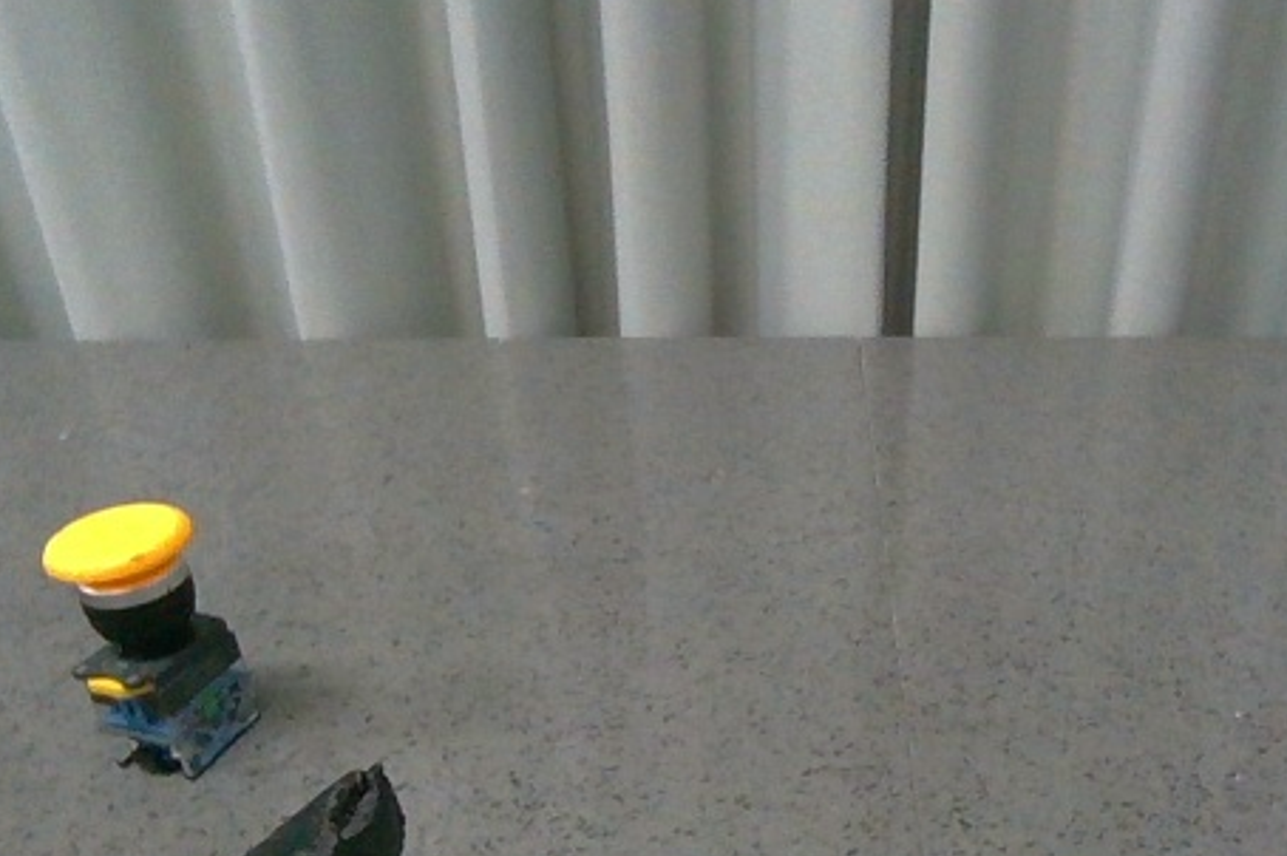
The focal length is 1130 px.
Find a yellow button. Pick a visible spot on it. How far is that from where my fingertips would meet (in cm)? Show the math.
Where the fingertips would meet: at (826, 796), depth ~ 10.0 cm
Yellow button: at (123, 545), depth ~ 31.4 cm
Forward = object depth - fingertip depth = 31.4 - 10.0 = 21.4 cm
Right of the fingertips ~ -18.0 cm
Down from the fingertips ~ -2.2 cm
Distance = sqrt(forward**2 + right**2 + down**2) = sqrt(21.4**2 + (-18.0)**2 + (-2.2)**2) = 28.0 cm
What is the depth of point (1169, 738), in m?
0.356
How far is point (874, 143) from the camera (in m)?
0.646
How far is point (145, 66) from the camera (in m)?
0.648
